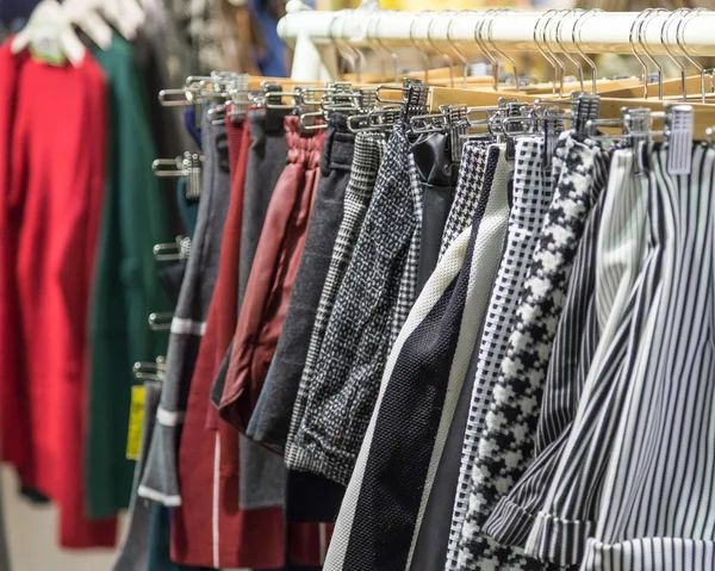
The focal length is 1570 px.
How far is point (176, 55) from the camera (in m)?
2.829
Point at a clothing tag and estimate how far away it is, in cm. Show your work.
Position in the image: (135, 422)
Edge pixels: (131, 459), (138, 385)
Size in the image = √((138 - 131)² + (459 - 385)²) = 74 px
Physical size ≈ 10.7 cm
Distance = focal length · physical size / size in the image = 1570 · 10.7 / 74 = 227.0 cm
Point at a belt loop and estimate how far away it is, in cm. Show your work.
Position in the image: (327, 150)
Edge pixels: (323, 175), (330, 125)
Size in the image = √((330 - 323)² + (175 - 125)²) = 50 px
Physical size ≈ 5.8 cm
Distance = focal length · physical size / size in the image = 1570 · 5.8 / 50 = 182.1 cm
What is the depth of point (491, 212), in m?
1.511
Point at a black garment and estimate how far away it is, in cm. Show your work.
Position in the image: (306, 291)
Edge pixels: (267, 445), (346, 119)
Size in the image = √((346 - 267)² + (445 - 119)²) = 335 px
Physical size ≈ 38.5 cm
Distance = focal length · physical size / size in the image = 1570 · 38.5 / 335 = 180.4 cm
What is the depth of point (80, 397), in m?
2.672
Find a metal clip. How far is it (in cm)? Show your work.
Position in the image: (678, 138)
Edge pixels: (678, 105), (678, 174)
Size in the image = 174 - 105 = 69 px
Physical size ≈ 5.9 cm
Distance = focal length · physical size / size in the image = 1570 · 5.9 / 69 = 134.2 cm
